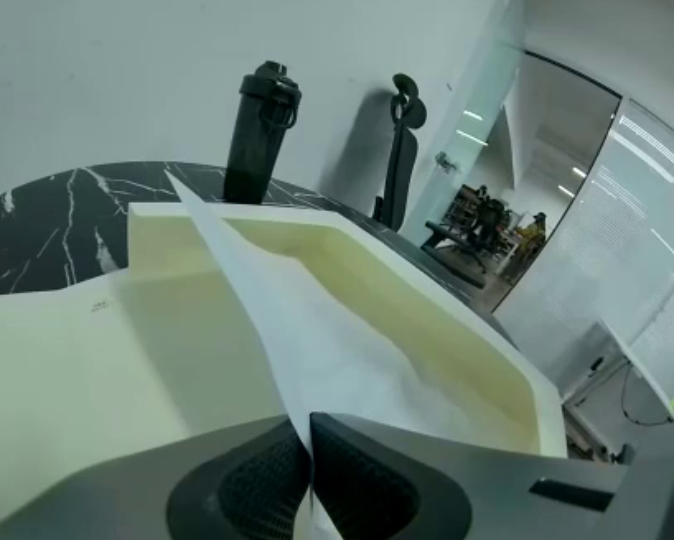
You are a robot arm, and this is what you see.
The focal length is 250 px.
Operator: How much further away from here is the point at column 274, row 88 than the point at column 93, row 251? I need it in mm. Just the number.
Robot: 119
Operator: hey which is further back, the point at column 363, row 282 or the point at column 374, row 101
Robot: point at column 374, row 101
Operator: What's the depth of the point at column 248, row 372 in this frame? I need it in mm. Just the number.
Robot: 148
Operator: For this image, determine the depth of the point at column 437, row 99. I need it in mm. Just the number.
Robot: 1263
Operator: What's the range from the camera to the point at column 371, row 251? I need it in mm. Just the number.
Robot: 245
